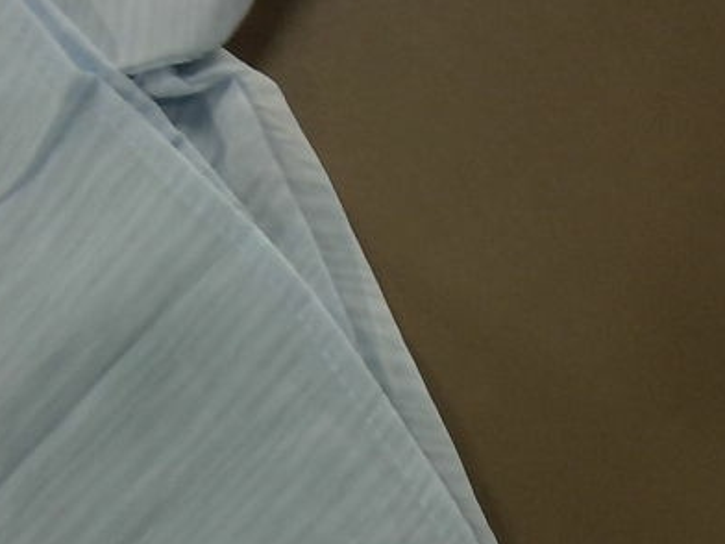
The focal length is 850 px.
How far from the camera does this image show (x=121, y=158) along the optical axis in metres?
0.216

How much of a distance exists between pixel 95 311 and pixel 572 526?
12.5 centimetres

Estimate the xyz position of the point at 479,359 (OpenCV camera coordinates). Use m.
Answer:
(0.028, 0.021, 0.204)

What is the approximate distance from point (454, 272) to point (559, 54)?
5.9cm

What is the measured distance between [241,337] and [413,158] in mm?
61

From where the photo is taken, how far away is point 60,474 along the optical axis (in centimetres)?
20.5

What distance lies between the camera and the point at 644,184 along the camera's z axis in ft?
0.678

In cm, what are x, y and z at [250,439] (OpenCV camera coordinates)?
(-2.7, 4.0, 20.4)

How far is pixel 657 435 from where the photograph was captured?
0.198m

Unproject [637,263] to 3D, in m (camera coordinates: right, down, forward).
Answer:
(0.064, -0.002, 0.204)

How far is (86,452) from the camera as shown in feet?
0.675

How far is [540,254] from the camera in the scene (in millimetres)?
206

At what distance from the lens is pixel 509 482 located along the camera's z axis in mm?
199

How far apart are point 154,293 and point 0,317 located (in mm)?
42

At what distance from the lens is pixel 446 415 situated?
20.3 cm

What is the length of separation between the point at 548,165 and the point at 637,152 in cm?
2.0

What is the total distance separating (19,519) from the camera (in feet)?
0.672
